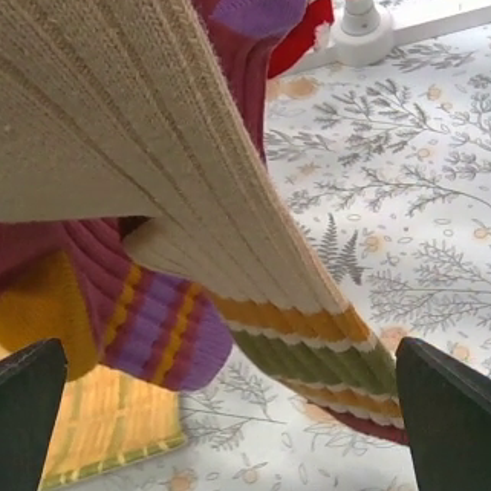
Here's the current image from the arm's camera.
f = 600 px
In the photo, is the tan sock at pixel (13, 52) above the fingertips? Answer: yes
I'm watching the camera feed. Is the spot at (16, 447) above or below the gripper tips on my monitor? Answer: below
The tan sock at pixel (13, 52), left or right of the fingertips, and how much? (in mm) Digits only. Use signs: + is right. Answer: -35
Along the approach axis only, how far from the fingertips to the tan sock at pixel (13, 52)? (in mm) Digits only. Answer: 11
